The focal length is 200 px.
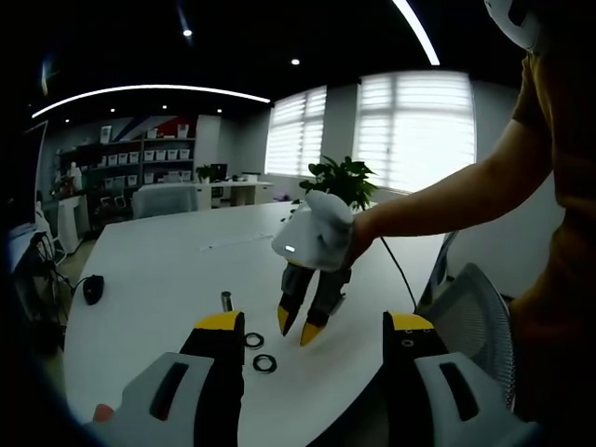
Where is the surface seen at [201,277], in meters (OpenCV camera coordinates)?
(-0.260, 0.122, 0.422)

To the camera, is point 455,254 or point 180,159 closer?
point 455,254

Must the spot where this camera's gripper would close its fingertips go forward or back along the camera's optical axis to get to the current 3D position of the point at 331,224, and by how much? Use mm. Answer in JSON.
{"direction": "forward", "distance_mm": 59}

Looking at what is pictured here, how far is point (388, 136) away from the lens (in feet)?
7.713

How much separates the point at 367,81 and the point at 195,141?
410.4 cm

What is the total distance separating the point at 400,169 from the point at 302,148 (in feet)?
6.593

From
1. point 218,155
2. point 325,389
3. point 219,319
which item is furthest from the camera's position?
point 218,155

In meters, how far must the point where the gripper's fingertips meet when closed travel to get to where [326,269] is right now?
0.081

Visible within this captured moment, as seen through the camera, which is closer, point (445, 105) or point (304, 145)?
point (445, 105)

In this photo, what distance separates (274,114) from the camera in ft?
13.445

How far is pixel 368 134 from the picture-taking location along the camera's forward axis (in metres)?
2.572

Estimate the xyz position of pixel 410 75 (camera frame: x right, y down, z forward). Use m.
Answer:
(1.445, -2.154, 1.884)

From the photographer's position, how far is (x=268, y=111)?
4.118 metres

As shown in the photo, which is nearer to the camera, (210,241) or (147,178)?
(210,241)

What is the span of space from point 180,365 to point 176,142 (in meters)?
5.243

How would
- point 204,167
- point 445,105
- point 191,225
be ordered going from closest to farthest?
point 191,225
point 445,105
point 204,167

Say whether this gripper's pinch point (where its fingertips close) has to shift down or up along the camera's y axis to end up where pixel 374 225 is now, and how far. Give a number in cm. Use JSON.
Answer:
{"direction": "up", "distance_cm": 6.2}

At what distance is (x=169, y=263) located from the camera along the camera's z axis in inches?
17.89

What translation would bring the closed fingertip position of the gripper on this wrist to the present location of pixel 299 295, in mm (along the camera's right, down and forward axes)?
(-15, 34, 144)

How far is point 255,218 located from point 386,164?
2140 mm

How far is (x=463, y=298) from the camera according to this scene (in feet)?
0.859

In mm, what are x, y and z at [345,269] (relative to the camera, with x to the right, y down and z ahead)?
(45, 49, 228)

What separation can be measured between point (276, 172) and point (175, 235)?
3.770 meters

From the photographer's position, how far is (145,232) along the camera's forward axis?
25.27 inches

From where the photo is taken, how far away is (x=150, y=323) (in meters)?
0.239

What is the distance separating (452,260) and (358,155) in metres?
1.953

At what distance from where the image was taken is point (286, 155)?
3.942 meters
